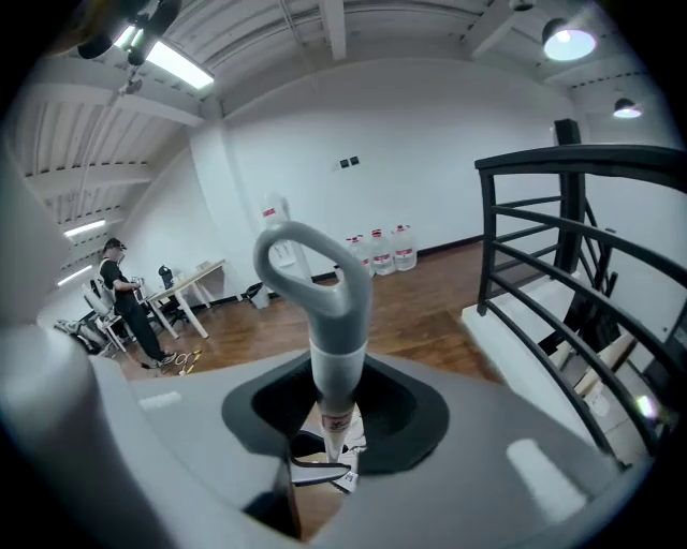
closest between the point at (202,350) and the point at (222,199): The point at (202,350)
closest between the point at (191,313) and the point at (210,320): The point at (191,313)
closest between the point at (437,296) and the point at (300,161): The point at (437,296)
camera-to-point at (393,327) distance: 1.2 metres
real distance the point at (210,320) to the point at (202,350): 0.8 metres
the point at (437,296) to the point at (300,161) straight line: 2.1 metres
